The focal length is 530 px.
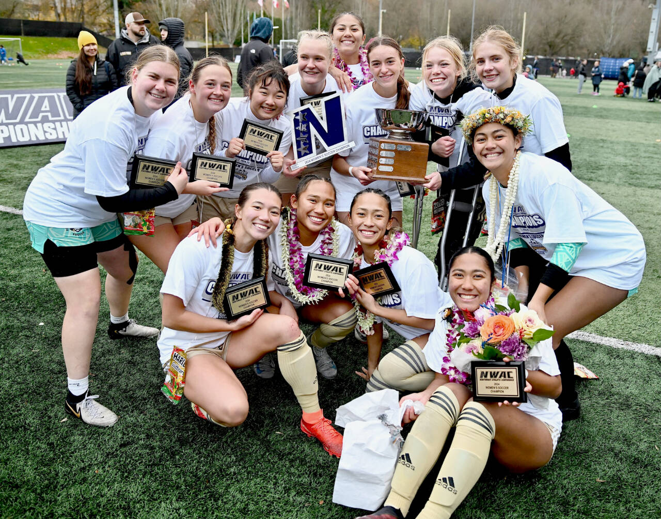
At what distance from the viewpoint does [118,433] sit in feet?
9.23

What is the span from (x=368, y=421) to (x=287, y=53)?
5501mm

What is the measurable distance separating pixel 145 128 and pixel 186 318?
107 cm

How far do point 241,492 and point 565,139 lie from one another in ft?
8.43

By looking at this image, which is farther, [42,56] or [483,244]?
[42,56]

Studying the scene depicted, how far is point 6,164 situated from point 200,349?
7536mm

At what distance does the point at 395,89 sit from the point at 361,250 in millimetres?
1200

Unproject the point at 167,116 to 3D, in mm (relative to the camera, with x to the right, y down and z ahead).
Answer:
(-955, -837, 3102)

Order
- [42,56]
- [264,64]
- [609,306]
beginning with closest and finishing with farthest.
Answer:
[609,306]
[264,64]
[42,56]

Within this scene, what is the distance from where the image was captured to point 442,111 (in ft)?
11.7

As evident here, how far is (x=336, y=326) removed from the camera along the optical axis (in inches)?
127

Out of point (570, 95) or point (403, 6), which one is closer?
point (570, 95)

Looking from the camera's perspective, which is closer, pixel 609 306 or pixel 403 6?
pixel 609 306

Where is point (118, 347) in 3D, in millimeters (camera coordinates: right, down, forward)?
(-1489, 618, 3717)

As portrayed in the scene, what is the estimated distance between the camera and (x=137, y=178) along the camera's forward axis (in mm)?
2814

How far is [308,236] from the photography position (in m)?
3.23

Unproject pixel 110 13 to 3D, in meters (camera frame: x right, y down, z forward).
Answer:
(-21.05, -23.57, 50.69)

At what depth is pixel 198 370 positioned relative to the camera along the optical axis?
2.74 metres

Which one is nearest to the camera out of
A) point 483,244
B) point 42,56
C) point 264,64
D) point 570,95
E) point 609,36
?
point 264,64

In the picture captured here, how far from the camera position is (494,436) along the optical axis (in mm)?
2328

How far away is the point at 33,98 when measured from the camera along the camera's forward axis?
9508 mm

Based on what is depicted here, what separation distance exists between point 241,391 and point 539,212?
1.76 meters

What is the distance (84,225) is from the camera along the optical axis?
277 centimetres
